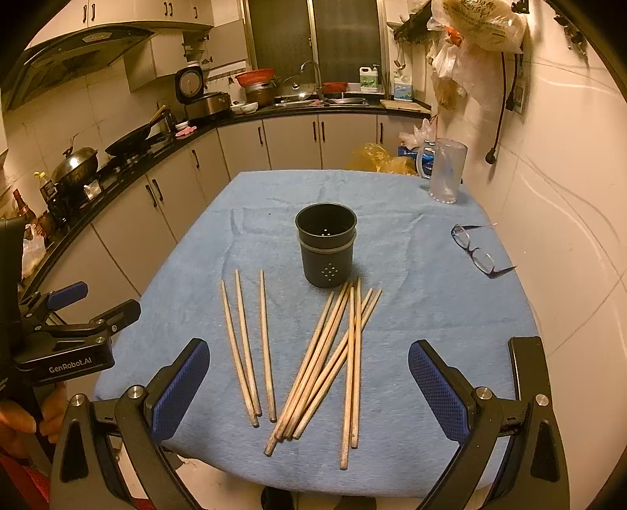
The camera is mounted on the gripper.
Of the two, point [282, 137] and point [221, 338], which one is farther back?
Point [282, 137].
What is the true 3D distance from point [450, 314] to point [492, 248]?
218 mm.
Quick sanity check: point [141, 117] more than 800 mm out from the camera?
Yes.
Where along the depth axis is point [492, 248], counting from the camera?
388 mm.
Tell me how far into the scene point [303, 306] sits, measured from the camera.
339 mm.
